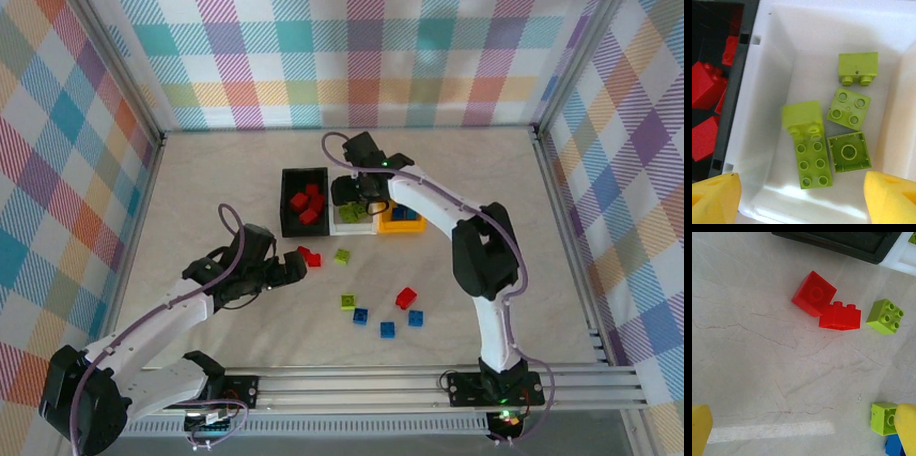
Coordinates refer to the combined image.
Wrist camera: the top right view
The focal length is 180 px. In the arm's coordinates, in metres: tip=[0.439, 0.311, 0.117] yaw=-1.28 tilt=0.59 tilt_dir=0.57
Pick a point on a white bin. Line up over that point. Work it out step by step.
White bin: pixel (838, 11)
Where the gripper would land: (817, 158)
Error right in the image ~ 0.022 m
Error up in the image ~ 0.102 m
Image right, in the arm's axes = (cos(yaw), sin(yaw)) = (cos(-1.28), sin(-1.28)) = (0.287, -0.958)
Image up, in the arm's axes = (-sin(yaw), cos(yaw)) = (0.958, 0.287)
Move = error right * image right + error up * image up = 0.022 * (0.287, -0.958) + 0.102 * (0.958, 0.287) = (0.104, 0.008) m
Target = tip + move = (0.439, 0.311) + (0.104, 0.008) = (0.543, 0.319) m
Distance to move = sqrt(0.104**2 + 0.008**2) = 0.104 m
Lined up already (within 0.02 m)? 0.104 >= 0.02, so no
